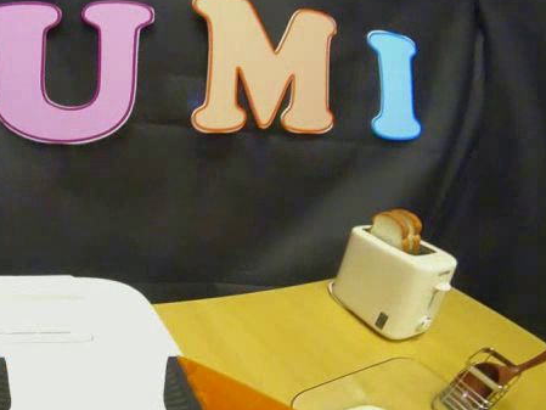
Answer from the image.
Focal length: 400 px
Q: What distance separates the spot at pixel (x=97, y=189) from the camera (mm)? Number only.
A: 688
Q: Depth order question: does the spot at pixel (x=315, y=66) come after the spot at pixel (x=0, y=215) going away from the camera?
A: Yes.
Q: Find which of the spot at pixel (x=26, y=263) and the spot at pixel (x=16, y=49) lies farther from the camera.
A: spot at pixel (x=26, y=263)
Q: How far apart are the spot at pixel (x=0, y=215) and the spot at pixel (x=26, y=263) in real space, point to point (mm)? Number only.
A: 128
